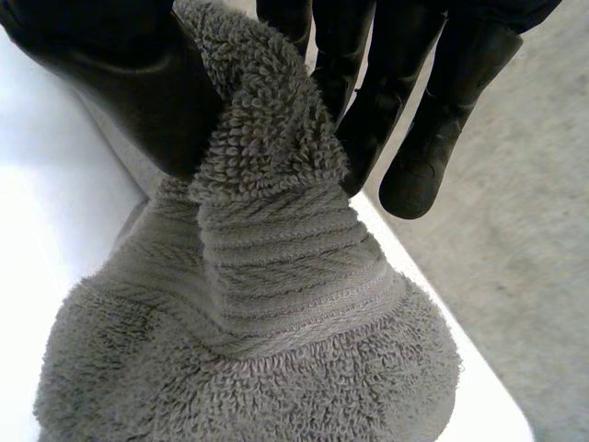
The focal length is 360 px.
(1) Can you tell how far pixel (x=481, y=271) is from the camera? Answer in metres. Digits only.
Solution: 0.669
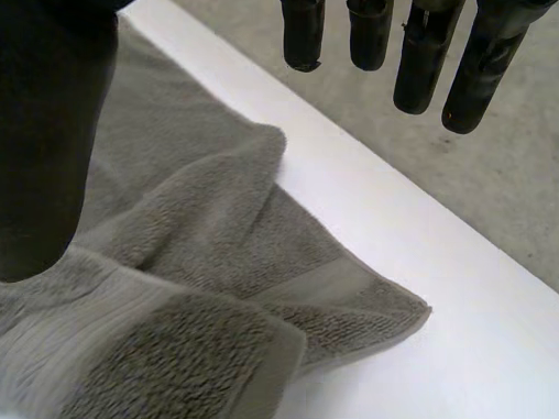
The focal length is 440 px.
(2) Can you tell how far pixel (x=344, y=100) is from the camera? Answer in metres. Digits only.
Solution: 0.691
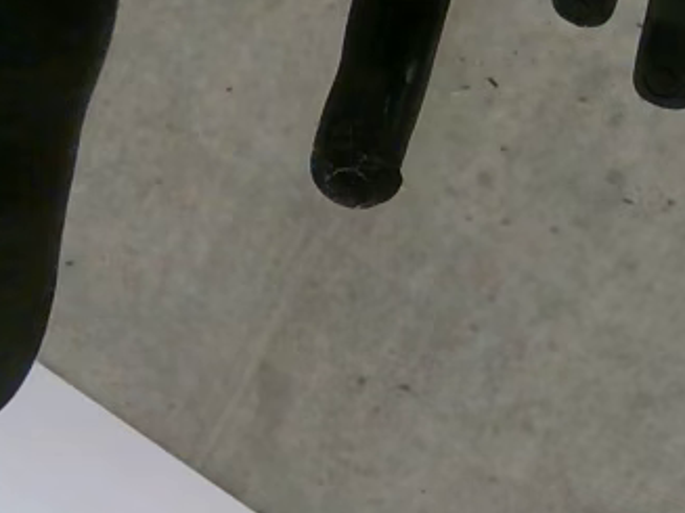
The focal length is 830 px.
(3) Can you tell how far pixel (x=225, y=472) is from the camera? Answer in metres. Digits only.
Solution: 0.747
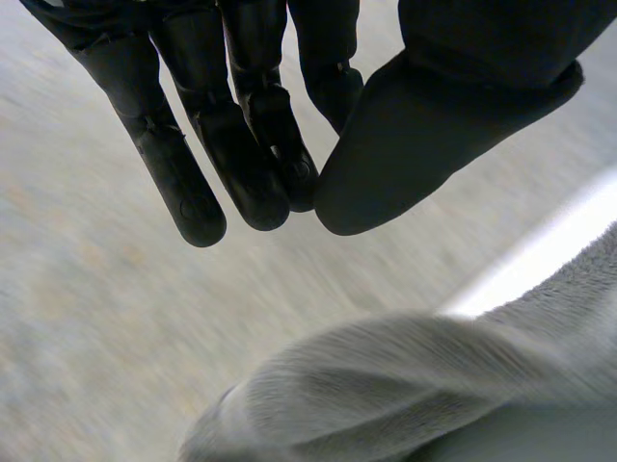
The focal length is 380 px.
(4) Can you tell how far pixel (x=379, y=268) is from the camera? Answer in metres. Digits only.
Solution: 0.695
